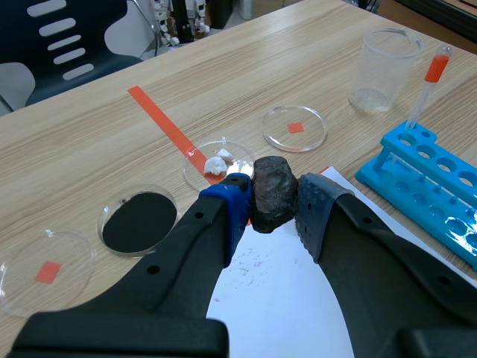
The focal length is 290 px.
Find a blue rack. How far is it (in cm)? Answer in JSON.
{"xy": [413, 183], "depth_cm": 33.6}
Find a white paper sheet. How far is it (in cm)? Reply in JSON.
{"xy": [273, 298], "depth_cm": 27.7}
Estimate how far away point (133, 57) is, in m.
1.022
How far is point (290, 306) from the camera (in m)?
0.272
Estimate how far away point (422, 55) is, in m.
0.526
